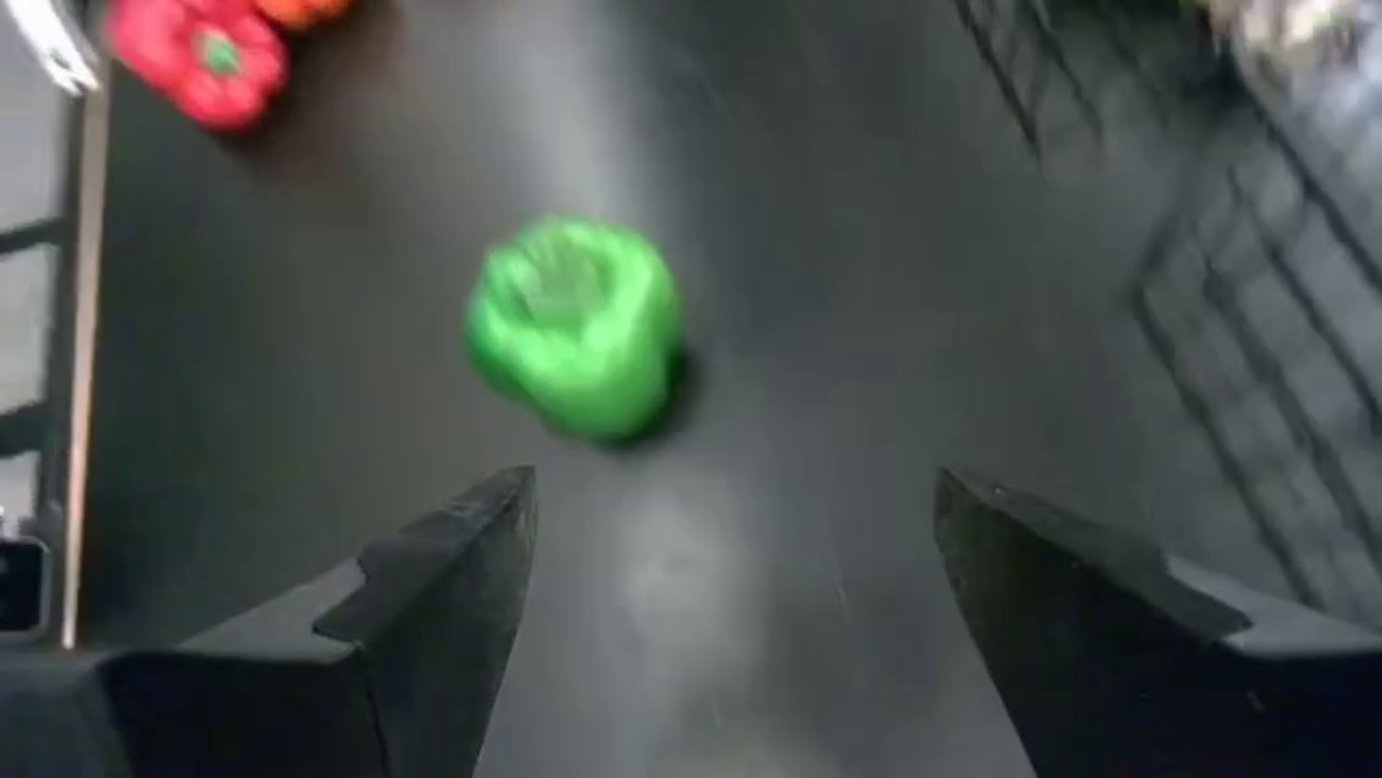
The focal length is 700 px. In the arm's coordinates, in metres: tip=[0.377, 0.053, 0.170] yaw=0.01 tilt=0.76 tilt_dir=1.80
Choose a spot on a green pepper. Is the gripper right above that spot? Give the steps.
Green pepper: at (573, 323)
Going straight down, the gripper lands at: (806, 603)
Gap right in the image ≈ -0.068 m
Gap up in the image ≈ 0.084 m
Image right, in the arm's axes = (cos(yaw), sin(yaw)) = (cos(0.01), sin(0.01)) = (1.000, 0.010)
Image up, in the arm's axes = (-sin(yaw), cos(yaw)) = (-0.010, 1.000)
Move = gap right · image right + gap up · image up = -0.068 · (1.000, 0.010) + 0.084 · (-0.010, 1.000) = (-0.069, 0.083) m
New position = tip + move = (0.377, 0.053) + (-0.069, 0.083) = (0.308, 0.136) m
Length of the move = √((-0.069)² + 0.083²) = 0.108 m
Lined up (within 0.02 m)? 0.108 ≥ 0.02, so no
